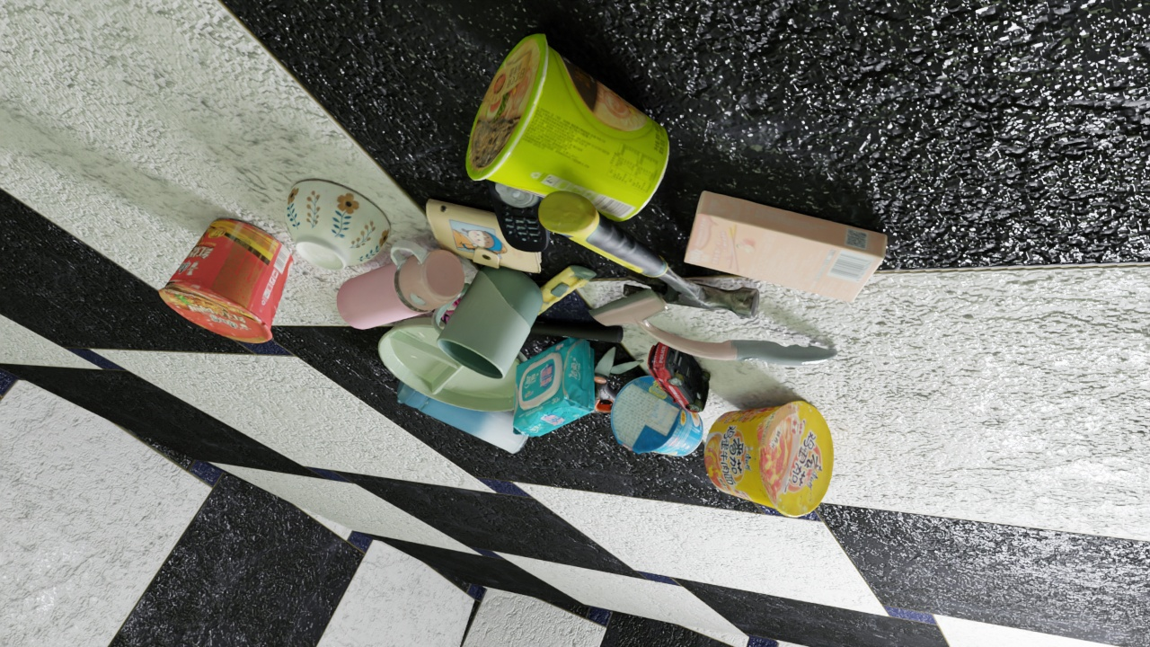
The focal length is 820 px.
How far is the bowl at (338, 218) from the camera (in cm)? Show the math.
Edge pixels: (287, 224), (390, 224)
Physical size across the line of sight ≈ 11.2 cm
Apparent size = 390 - 287 = 103 px
Depth = focal length · physical size / apparent size = 820 · 11.2 / 103 = 89.2 cm
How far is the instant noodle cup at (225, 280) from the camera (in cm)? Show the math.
Edge pixels: (165, 284), (272, 338)
Physical size across the line of sight ≈ 14.8 cm
Apparent size = √((272 - 165)² + (338 - 284)²) = 120 px
Depth = focal length · physical size / apparent size = 820 · 14.8 / 120 = 101.1 cm
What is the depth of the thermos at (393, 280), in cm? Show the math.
Edge pixels: (336, 302), (463, 265)
Physical size across the line of sight ≈ 14.9 cm
Apparent size = √((463 - 336)² + (302 - 265)²) = 132 px
Depth = focal length · physical size / apparent size = 820 · 14.9 / 132 = 92.6 cm
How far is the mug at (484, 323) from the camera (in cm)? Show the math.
Edge pixels: (520, 272), (465, 366)
Physical size across the line of sight ≈ 12.1 cm
Apparent size = √((520 - 465)² + (366 - 272)²) = 109 px
Depth = focal length · physical size / apparent size = 820 · 12.1 / 109 = 91.0 cm
